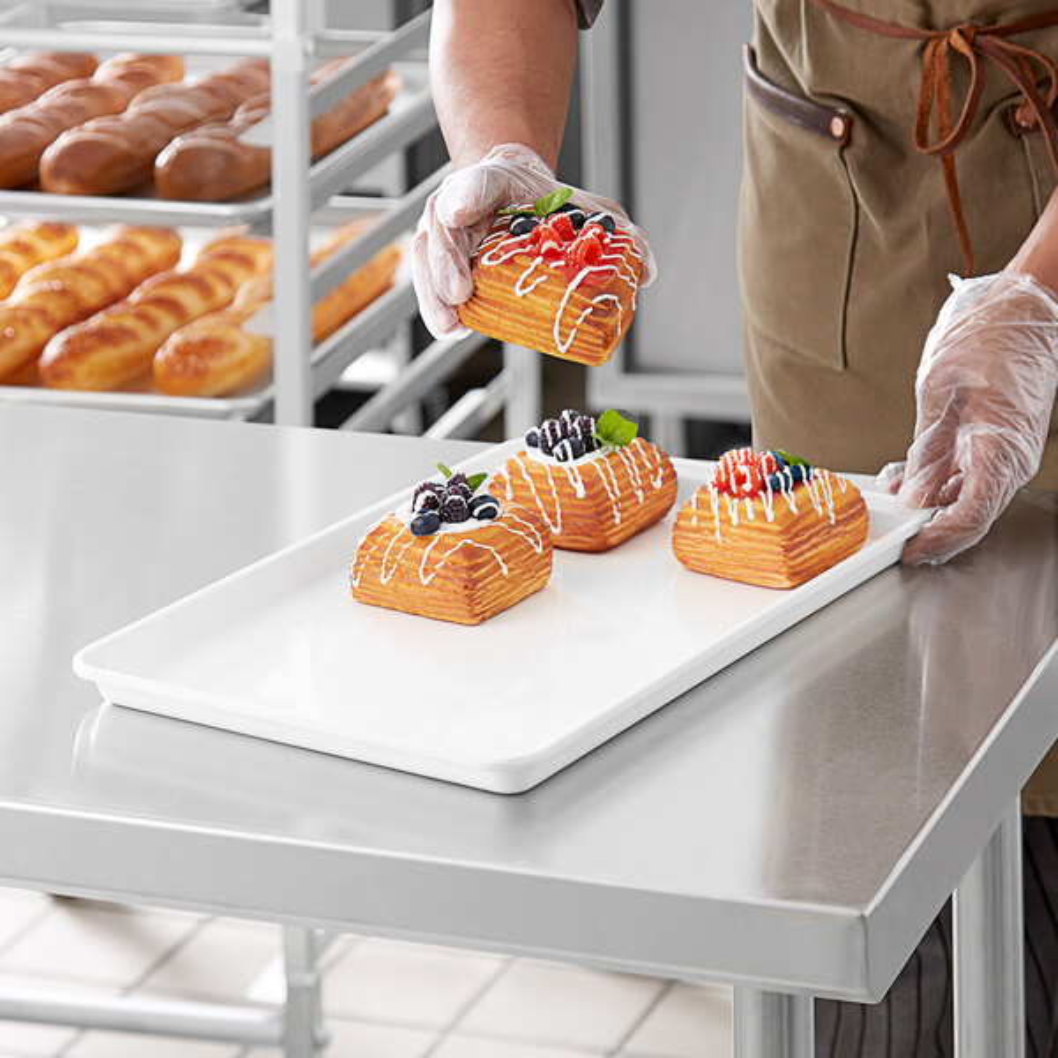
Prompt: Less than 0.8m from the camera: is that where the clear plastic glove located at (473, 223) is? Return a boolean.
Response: false

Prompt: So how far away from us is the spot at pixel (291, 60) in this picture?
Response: 2.68m

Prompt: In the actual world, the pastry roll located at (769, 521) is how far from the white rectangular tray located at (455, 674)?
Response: 0.21m

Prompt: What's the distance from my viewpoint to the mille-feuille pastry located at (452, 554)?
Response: 1.60m

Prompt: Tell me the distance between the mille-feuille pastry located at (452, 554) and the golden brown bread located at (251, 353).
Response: 1.25m

